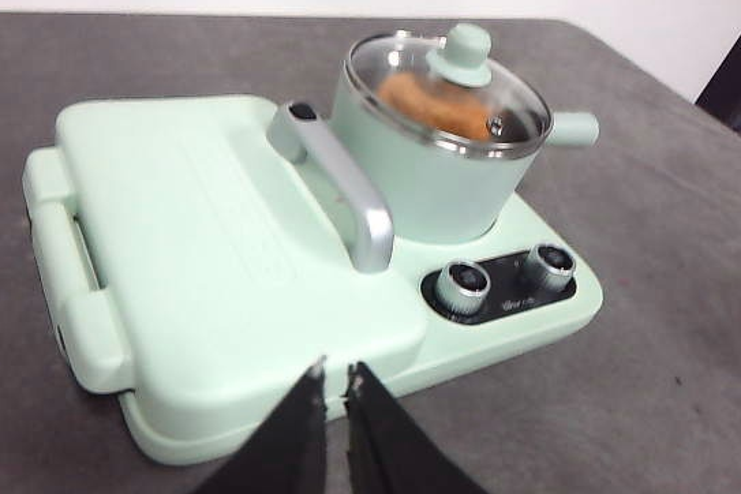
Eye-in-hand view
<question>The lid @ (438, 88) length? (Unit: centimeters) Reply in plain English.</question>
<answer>At its longest, the lid @ (438, 88) measures roughly 15.4 cm.</answer>
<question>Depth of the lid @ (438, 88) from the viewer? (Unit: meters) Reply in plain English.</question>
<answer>The z-distance from the camera to the lid @ (438, 88) is 0.441 m.</answer>
